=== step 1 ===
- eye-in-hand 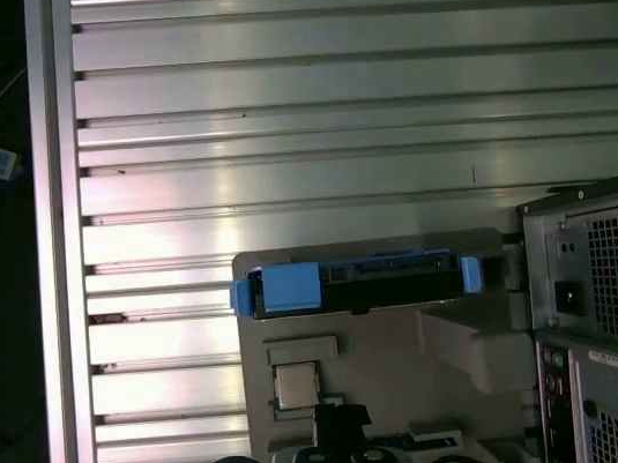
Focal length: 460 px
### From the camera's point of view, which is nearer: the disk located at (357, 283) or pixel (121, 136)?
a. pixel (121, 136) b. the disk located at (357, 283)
b. the disk located at (357, 283)

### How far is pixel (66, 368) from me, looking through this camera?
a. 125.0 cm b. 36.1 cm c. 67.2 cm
b. 36.1 cm

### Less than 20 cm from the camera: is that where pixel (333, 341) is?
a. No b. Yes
a. No

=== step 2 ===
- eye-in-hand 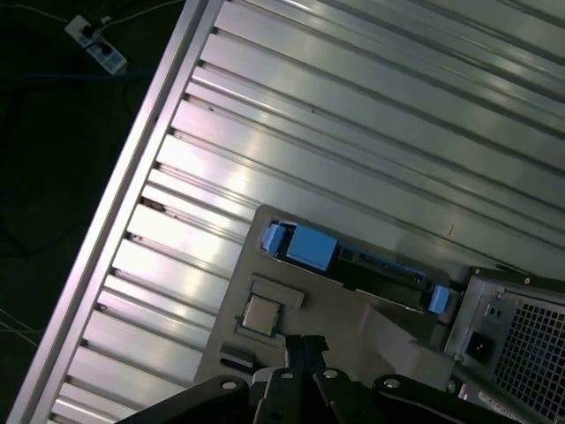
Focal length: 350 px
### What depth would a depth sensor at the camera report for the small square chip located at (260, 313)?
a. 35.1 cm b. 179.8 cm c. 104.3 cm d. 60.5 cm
a. 35.1 cm

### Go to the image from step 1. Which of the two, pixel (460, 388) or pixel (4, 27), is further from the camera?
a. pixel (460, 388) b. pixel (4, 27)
b. pixel (4, 27)

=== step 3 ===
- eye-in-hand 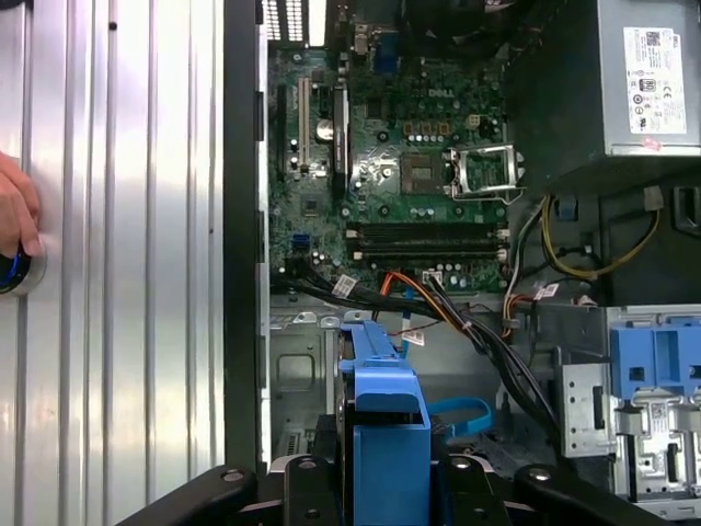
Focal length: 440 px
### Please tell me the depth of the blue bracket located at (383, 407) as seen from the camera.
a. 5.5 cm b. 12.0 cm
b. 12.0 cm

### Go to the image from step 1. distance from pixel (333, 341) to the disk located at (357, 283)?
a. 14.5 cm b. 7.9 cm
a. 14.5 cm

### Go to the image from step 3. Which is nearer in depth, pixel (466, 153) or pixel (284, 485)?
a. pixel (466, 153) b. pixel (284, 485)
b. pixel (284, 485)

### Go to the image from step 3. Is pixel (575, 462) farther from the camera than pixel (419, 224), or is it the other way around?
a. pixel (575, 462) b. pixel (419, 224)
b. pixel (419, 224)

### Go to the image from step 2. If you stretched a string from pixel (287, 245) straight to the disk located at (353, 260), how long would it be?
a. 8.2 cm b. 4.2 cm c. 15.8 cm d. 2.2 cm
b. 4.2 cm

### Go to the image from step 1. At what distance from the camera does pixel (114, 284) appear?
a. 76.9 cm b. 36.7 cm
b. 36.7 cm

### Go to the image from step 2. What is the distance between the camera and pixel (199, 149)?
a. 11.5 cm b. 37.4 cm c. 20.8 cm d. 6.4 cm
b. 37.4 cm

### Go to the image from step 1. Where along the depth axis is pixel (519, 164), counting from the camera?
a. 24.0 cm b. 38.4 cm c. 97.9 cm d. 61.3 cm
b. 38.4 cm

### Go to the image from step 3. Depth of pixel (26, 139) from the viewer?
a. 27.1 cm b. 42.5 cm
b. 42.5 cm

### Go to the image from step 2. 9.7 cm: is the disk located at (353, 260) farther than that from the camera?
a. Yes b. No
a. Yes

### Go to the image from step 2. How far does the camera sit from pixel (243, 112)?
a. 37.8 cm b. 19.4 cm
a. 37.8 cm

